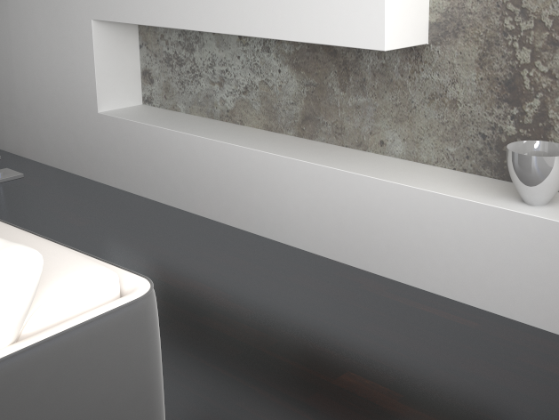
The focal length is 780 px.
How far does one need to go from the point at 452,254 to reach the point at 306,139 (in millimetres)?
1013

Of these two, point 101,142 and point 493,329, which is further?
point 101,142

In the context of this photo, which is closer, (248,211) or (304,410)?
(304,410)

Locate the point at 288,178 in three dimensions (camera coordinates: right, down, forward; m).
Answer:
(0.04, -0.13, 3.27)

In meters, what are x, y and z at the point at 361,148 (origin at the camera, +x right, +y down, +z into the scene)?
(0.35, -0.26, 3.32)

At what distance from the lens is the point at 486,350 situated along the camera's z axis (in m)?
2.50

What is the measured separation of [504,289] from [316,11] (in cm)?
123

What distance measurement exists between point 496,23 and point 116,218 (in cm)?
197

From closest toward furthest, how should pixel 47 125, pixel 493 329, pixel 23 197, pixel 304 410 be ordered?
pixel 304 410 → pixel 493 329 → pixel 23 197 → pixel 47 125

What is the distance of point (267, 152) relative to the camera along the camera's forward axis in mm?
3323

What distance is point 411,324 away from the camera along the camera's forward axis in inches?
105

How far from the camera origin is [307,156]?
10.7ft

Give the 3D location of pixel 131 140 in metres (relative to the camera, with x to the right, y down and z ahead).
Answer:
(-0.75, -0.35, 3.99)

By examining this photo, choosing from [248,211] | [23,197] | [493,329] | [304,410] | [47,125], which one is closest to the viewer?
[304,410]

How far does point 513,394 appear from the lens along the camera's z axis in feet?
7.41

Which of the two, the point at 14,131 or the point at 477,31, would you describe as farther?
the point at 14,131

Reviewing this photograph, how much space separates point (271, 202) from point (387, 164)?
0.56 meters

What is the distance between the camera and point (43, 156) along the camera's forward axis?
183 inches

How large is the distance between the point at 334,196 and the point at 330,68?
23.4 inches

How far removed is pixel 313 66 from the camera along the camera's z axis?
133 inches

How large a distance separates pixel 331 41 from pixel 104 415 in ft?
6.21

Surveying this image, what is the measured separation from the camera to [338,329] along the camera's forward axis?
8.71ft

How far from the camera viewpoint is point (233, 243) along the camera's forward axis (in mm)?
3408
